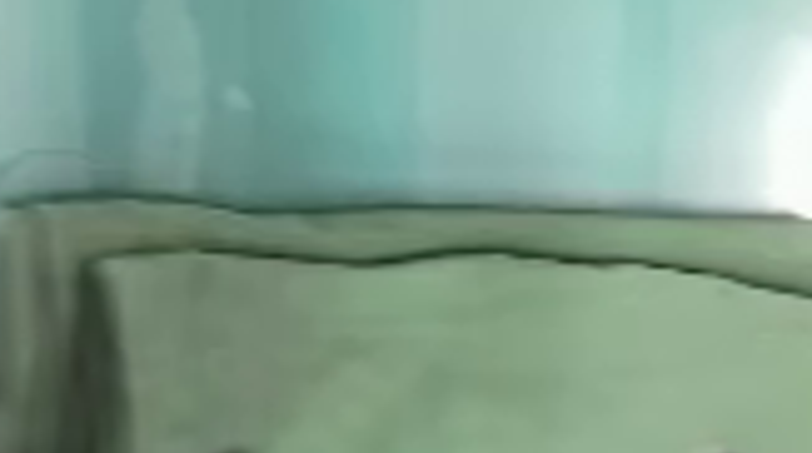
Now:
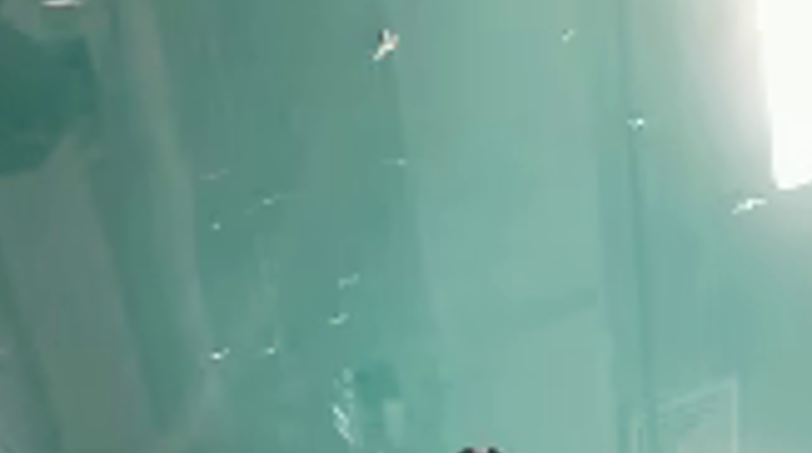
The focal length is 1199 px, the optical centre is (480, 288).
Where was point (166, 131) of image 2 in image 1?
out of view
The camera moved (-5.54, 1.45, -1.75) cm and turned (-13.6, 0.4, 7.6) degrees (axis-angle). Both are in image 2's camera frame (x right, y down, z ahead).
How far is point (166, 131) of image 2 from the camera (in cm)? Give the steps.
Match in image 1: out of view, so can't triangulate
Estimated depth ≈ 29.6 cm
